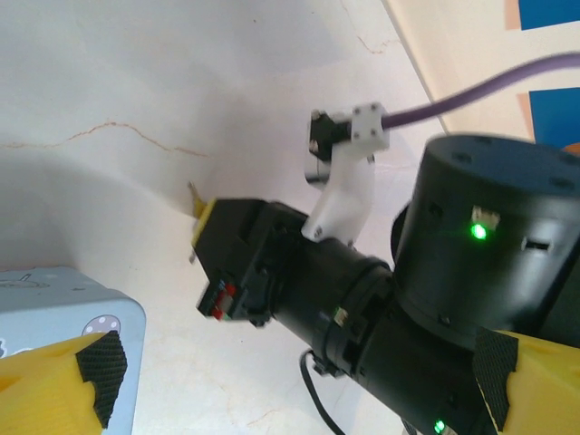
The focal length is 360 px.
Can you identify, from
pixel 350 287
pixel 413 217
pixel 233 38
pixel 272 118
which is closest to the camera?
pixel 413 217

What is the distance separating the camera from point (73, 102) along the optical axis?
19.3cm

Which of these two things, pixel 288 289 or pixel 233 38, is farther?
pixel 233 38

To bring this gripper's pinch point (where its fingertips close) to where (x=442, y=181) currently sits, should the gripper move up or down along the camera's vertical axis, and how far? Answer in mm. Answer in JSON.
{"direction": "up", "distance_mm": 45}

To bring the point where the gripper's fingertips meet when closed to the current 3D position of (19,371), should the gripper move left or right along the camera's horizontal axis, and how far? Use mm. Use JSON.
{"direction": "left", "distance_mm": 57}

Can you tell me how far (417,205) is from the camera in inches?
4.82

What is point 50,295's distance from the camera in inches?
5.65

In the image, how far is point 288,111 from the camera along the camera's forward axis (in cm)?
32.3

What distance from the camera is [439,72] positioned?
1.812ft

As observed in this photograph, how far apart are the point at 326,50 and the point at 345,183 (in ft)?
0.72

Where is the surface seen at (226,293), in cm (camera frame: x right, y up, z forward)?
(-3.2, -3.9, 17.8)

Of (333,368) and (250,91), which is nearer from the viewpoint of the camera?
(333,368)

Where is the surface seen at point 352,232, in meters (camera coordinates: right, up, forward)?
(0.037, -0.010, 0.212)

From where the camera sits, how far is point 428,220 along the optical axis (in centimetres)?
11.7

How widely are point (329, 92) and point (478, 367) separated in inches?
12.56

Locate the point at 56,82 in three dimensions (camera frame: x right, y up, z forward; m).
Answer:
(-0.123, 0.070, 0.186)

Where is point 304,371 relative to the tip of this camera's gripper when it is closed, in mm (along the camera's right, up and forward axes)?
(14, -139, 303)

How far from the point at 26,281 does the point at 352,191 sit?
0.17 meters

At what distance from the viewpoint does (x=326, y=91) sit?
1.188 ft

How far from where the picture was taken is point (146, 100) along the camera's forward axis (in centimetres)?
22.3

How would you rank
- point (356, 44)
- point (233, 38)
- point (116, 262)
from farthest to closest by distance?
point (356, 44) → point (233, 38) → point (116, 262)

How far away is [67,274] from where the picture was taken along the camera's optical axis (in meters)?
0.18

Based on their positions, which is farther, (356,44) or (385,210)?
(385,210)

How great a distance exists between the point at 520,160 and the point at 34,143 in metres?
0.22

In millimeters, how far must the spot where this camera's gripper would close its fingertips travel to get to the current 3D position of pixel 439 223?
60

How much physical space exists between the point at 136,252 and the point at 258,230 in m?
0.10

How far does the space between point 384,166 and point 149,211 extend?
335mm
